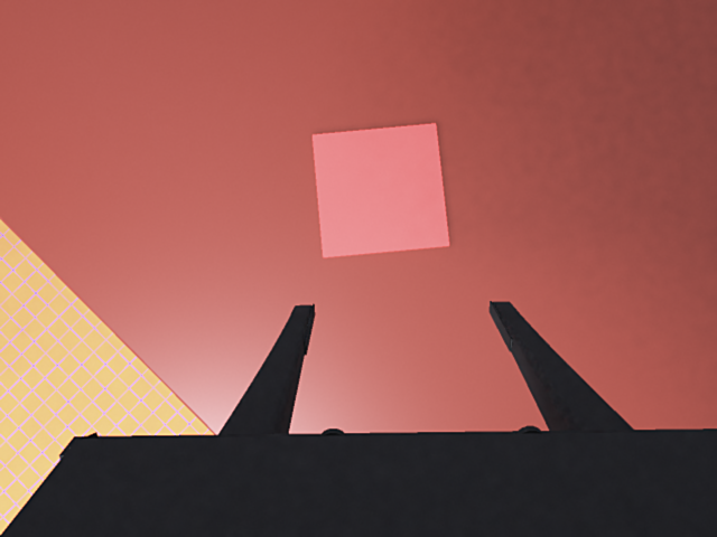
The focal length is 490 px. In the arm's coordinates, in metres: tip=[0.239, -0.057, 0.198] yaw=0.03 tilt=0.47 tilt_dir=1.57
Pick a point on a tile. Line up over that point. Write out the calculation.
Tile: at (380, 190)
Where the gripper would land: (379, 310)
Offset right in the image: about 0.002 m
Offset up in the image: about 0.086 m
Image right, in the arm's axes = (cos(yaw), sin(yaw)) = (cos(0.03), sin(0.03)) = (1.000, 0.030)
Image up, in the arm's axes = (-sin(yaw), cos(yaw)) = (-0.030, 1.000)
Move = offset right * image right + offset up * image up = 0.002 * (1.000, 0.030) + 0.086 * (-0.030, 1.000) = (-0.001, 0.086) m
Target = tip + move = (0.239, -0.057) + (-0.001, 0.086) = (0.238, 0.029) m
Distance to move = sqrt((-0.001)^2 + 0.086^2) = 0.086 m
Lined up already (within 0.02 m)? 0.086 >= 0.02, so no
